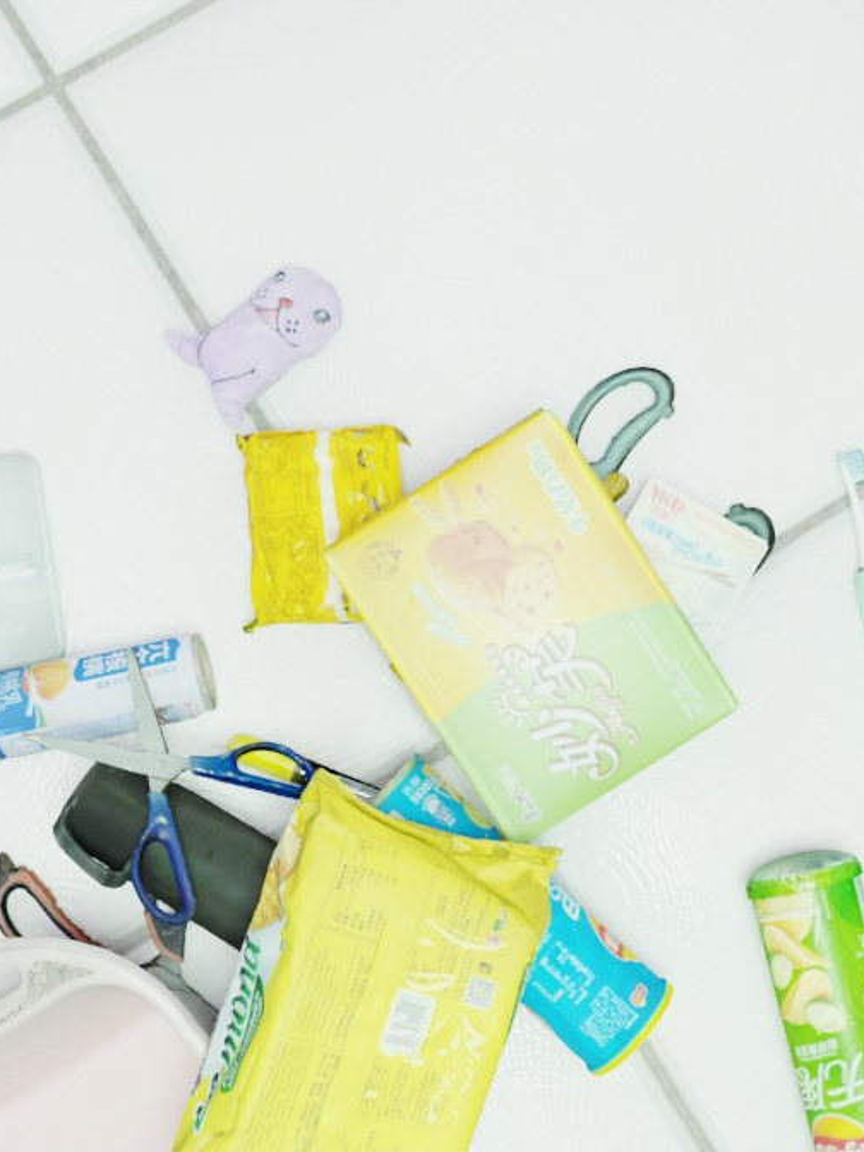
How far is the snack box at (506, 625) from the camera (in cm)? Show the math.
Opposite edges: (437, 474), (629, 779)
Actual size parallel to the image plane ≈ 21.2 cm
Size in pixels = √((629 − 437)² + (779 − 474)²) = 360 px
Focal length ≈ 1570 px
Distance from the camera = focal length × actual size / size in pixels = 1570 × 21.2 / 360 = 92.5 cm
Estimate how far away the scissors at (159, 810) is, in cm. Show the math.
Opposite edges: (25, 734), (195, 886)
Actual size parallel to the image plane ≈ 13.0 cm
Size in pixels = √((195 − 25)² + (886 − 734)²) = 228 px
Distance from the camera = focal length × actual size / size in pixels = 1570 × 13.0 / 228 = 89.5 cm
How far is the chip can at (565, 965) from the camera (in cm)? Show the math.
Opposite edges: (382, 788), (643, 1041)
Actual size parallel to the image plane ≈ 21.6 cm
Size in pixels = √((643 − 382)² + (1041 − 788)²) = 363 px
Distance from the camera = focal length × actual size / size in pixels = 1570 × 21.6 / 363 = 93.4 cm
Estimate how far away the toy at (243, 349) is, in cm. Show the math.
Opposite edges: (207, 380), (334, 286)
Actual size parallel to the image plane ≈ 9.9 cm
Size in pixels = √((334 − 207)² + (380 − 286)²) = 158 px
Distance from the camera = focal length × actual size / size in pixels = 1570 × 9.9 / 158 = 98.4 cm
